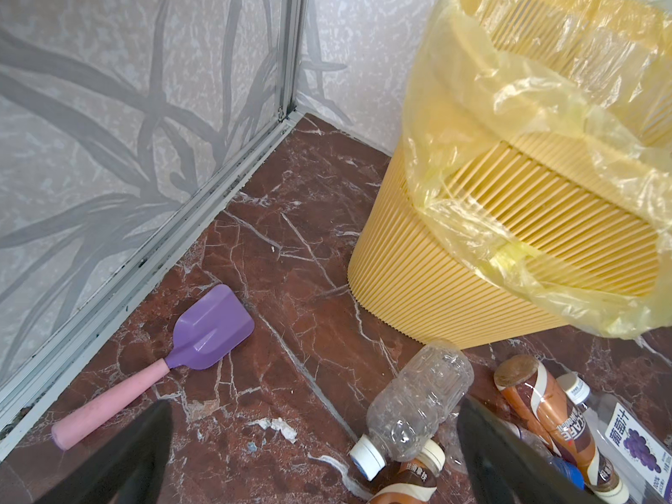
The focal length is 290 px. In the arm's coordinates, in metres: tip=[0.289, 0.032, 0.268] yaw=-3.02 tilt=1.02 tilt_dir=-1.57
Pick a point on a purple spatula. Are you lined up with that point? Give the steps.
Purple spatula: pixel (211, 331)
Going straight down, the gripper lands at: (266, 432)
Error right in the image ≈ -0.071 m
Error up in the image ≈ 0.096 m
Image right, in the arm's axes = (cos(yaw), sin(yaw)) = (cos(-3.02), sin(-3.02)) = (-0.993, -0.121)
Image up, in the arm's axes = (-sin(yaw), cos(yaw)) = (0.121, -0.993)
Move = error right · image right + error up · image up = -0.071 · (-0.993, -0.121) + 0.096 · (0.121, -0.993) = (0.082, -0.087) m
New position = tip + move = (0.289, 0.032) + (0.082, -0.087) = (0.371, -0.055) m
Distance to move = √(0.082² + (-0.087)²) = 0.120 m
Lined up (within 0.02 m)? 0.120 ≥ 0.02, so no
